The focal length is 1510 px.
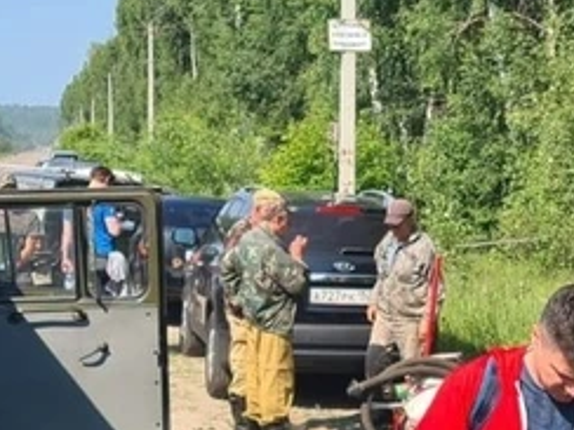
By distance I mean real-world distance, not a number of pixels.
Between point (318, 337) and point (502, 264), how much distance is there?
9.00m

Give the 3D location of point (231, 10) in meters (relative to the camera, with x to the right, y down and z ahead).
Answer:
(-1.81, -7.02, 53.13)

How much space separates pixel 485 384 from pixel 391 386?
24.6ft

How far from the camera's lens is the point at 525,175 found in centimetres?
2510

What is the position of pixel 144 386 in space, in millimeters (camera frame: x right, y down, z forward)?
(-645, 792, 7050)

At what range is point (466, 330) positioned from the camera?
48.3ft

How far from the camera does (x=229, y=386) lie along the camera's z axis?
1209cm

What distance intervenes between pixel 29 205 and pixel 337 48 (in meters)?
9.84

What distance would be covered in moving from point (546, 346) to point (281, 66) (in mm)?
42253

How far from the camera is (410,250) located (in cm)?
1099

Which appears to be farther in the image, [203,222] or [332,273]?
[203,222]

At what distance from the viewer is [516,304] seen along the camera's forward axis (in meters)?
15.2

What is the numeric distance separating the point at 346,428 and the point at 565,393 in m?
8.41

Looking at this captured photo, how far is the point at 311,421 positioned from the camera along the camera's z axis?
1233cm

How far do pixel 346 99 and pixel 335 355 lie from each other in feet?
19.3

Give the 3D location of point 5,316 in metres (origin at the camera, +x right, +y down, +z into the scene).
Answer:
(-1.25, 0.46, 6.98)

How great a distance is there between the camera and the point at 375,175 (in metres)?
28.5

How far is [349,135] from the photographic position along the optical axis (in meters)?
17.6

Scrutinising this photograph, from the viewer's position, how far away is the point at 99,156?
6619cm
